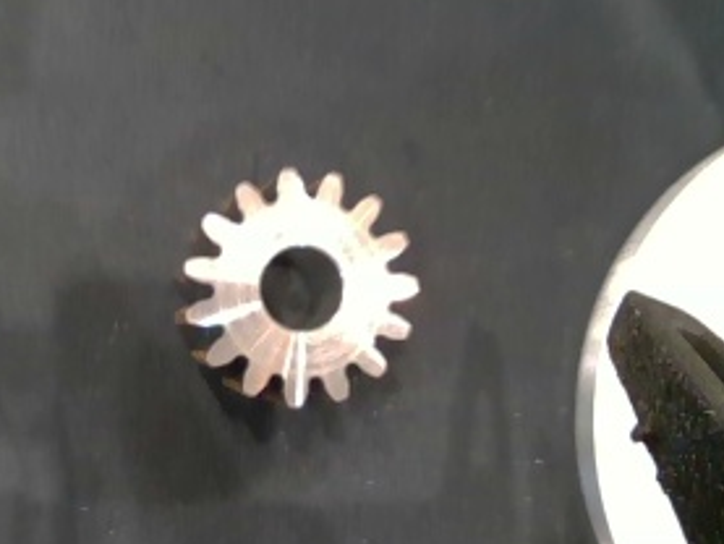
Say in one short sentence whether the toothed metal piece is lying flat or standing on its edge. It is lying flat on the dark surface.
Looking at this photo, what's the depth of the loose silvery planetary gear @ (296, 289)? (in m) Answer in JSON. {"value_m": 0.177}
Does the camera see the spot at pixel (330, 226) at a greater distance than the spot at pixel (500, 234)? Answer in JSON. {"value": false}
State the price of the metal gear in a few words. Can't tell from the photo.
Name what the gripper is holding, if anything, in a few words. Nothing that can be seen.
